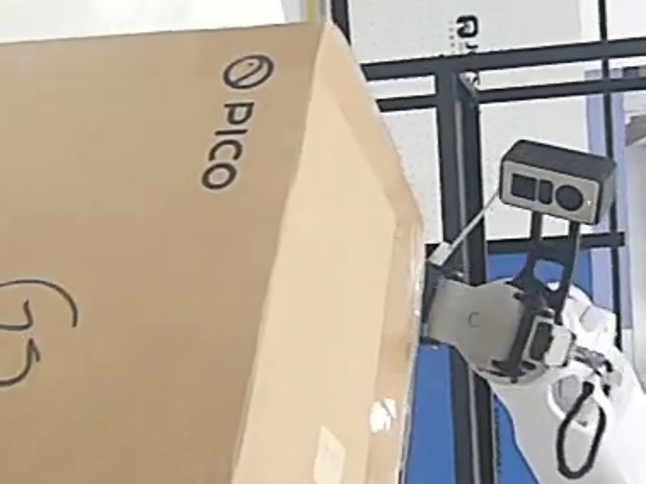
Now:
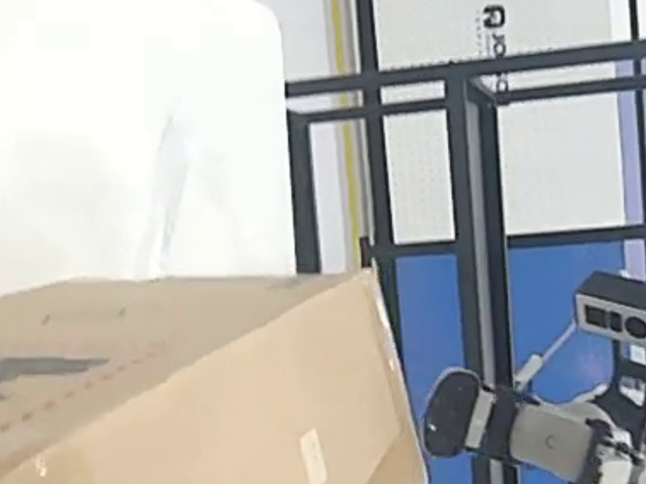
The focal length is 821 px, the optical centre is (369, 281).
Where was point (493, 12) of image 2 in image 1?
[466, 22]
